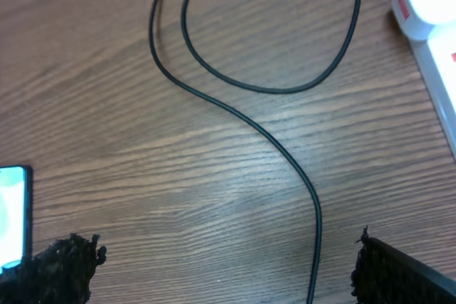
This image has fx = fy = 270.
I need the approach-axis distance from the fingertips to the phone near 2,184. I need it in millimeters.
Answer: 186 mm
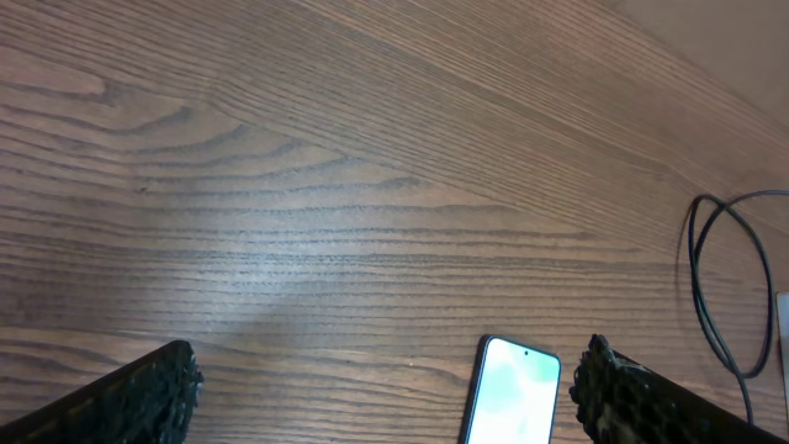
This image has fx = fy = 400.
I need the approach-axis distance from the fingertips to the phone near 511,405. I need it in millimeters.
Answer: 125 mm
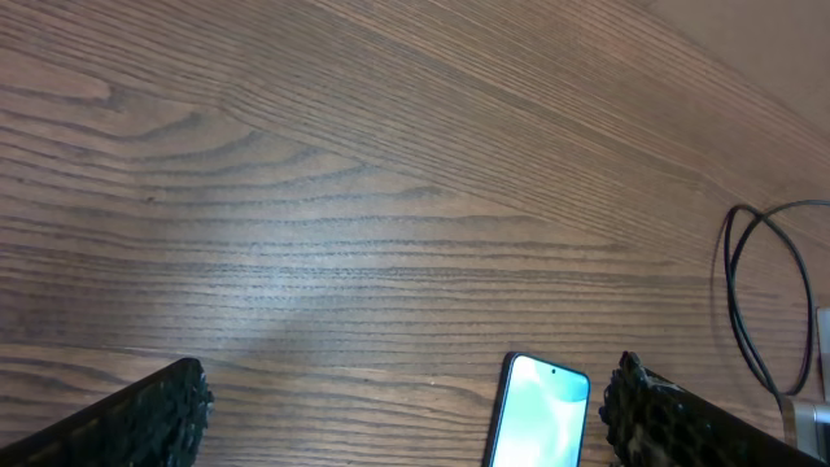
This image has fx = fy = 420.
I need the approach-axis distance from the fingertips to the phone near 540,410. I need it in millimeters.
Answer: 131 mm
